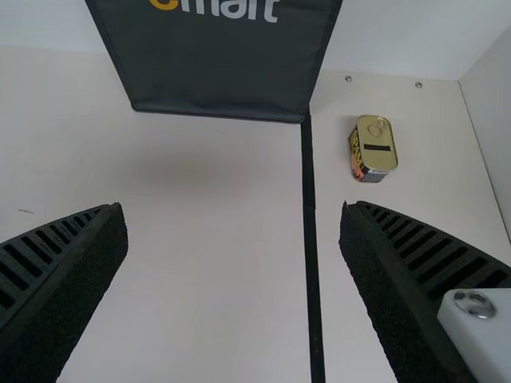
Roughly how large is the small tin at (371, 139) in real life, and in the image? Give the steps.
Actual span ~ 10.7 cm
Endpoints: (369, 115), (376, 182)
Apparent span = sqrt((376 - 369)**2 + (182 - 115)**2) = 67 px
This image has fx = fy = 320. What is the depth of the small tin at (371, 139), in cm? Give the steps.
Depth = focal length * actual span / apparent span = 320 * 10.7 / 67 = 51.1 cm
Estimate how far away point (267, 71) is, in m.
0.445
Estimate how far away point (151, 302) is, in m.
0.401
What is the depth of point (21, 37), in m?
0.555
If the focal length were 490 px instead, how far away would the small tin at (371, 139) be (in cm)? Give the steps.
Depth = focal length * actual span / apparent span = 490 * 10.7 / 67 = 78.3 cm
